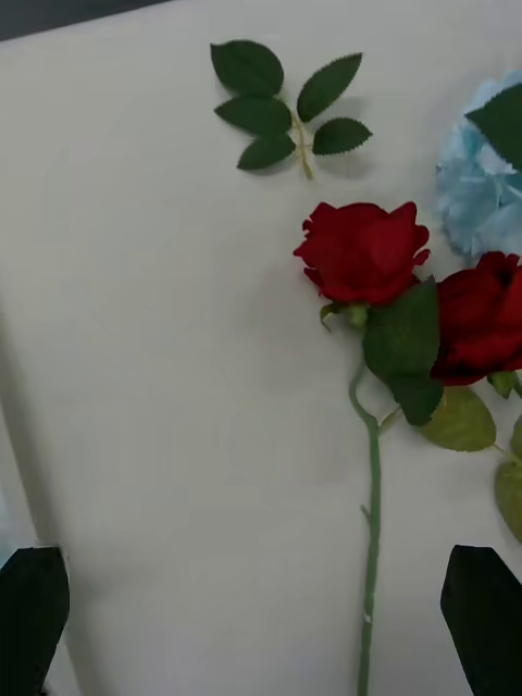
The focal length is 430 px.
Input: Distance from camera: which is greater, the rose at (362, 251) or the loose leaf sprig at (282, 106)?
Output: The loose leaf sprig
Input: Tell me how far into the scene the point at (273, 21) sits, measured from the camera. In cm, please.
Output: 35.9 cm
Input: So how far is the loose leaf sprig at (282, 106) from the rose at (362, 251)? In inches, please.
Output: 6.3 in
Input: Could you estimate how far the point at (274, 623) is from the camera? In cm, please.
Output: 25.7 cm
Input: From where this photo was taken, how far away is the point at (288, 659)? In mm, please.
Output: 253 mm
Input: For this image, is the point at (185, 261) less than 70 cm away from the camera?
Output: Yes
